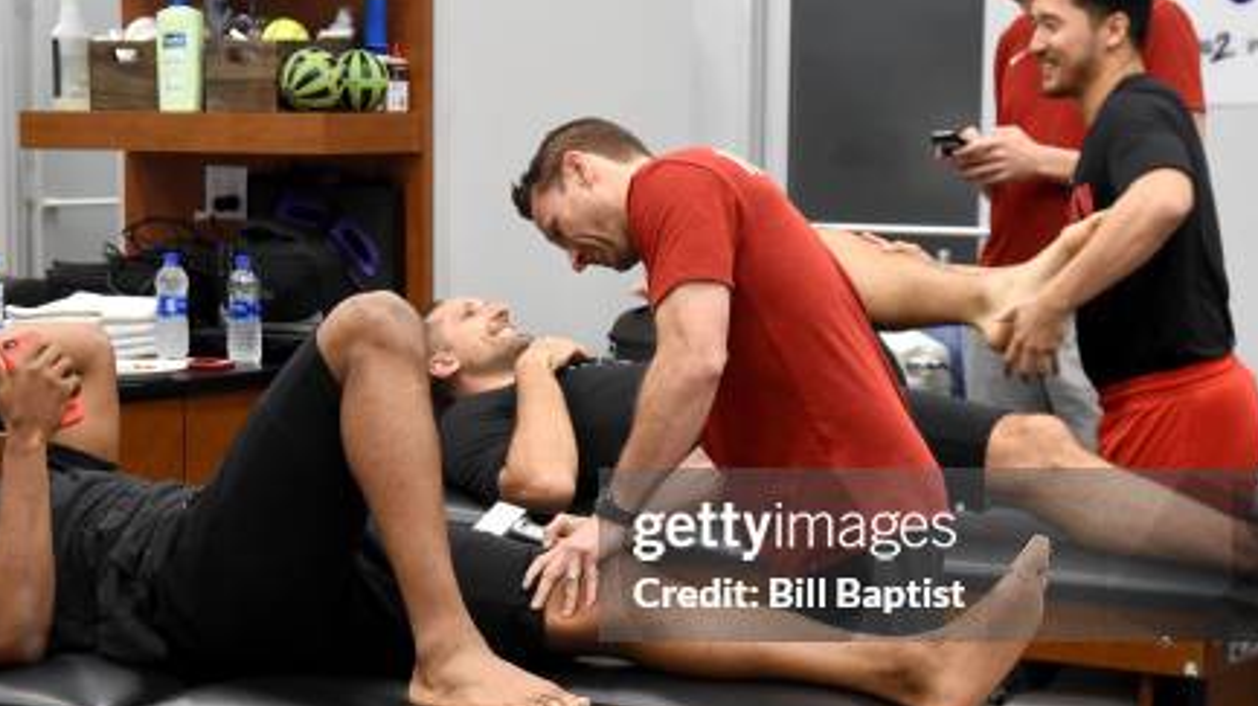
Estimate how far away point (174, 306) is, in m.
5.055
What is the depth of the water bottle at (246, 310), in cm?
512.1
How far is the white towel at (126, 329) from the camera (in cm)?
503.5
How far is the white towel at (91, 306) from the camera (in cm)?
506.6
